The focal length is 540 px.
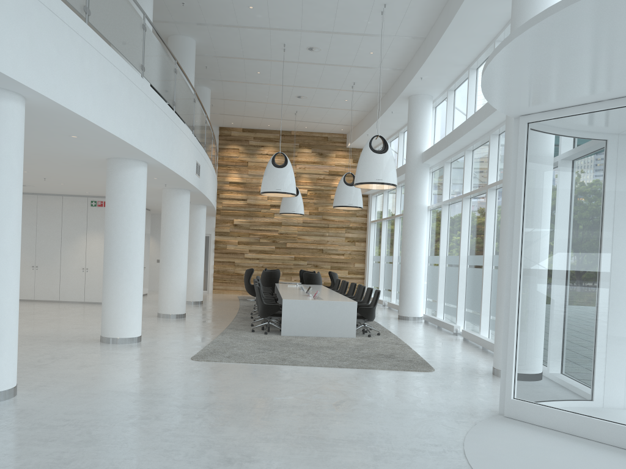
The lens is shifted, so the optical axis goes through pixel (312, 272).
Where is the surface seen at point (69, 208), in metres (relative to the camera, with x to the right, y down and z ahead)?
(-6.93, -1.81, 15.47)

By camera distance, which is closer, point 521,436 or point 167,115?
point 521,436

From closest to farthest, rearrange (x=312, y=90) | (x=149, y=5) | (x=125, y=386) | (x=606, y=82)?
(x=606, y=82), (x=125, y=386), (x=149, y=5), (x=312, y=90)

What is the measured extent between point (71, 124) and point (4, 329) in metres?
2.73

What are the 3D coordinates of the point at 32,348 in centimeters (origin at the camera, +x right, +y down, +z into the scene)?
(-432, 118, 834)

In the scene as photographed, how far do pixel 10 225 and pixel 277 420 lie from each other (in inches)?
130

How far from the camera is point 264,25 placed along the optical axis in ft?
39.6

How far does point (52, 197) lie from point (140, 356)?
944 centimetres

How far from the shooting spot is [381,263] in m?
20.4

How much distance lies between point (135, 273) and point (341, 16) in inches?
271

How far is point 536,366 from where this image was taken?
17.8 feet

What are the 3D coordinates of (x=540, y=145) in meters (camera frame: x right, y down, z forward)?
(2.28, -1.27, 5.45)

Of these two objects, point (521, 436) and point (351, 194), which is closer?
point (521, 436)

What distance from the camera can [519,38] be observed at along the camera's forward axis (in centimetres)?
370

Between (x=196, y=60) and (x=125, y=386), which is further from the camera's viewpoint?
(x=196, y=60)

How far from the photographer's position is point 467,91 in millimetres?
12438

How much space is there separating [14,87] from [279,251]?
55.2ft

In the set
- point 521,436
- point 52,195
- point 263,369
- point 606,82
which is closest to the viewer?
point 606,82

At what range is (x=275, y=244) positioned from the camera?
22.0 m

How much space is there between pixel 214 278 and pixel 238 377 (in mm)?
15282

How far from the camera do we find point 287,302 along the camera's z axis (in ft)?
35.3

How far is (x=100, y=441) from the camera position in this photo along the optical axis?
14.5 ft

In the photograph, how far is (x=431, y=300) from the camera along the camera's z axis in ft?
49.9
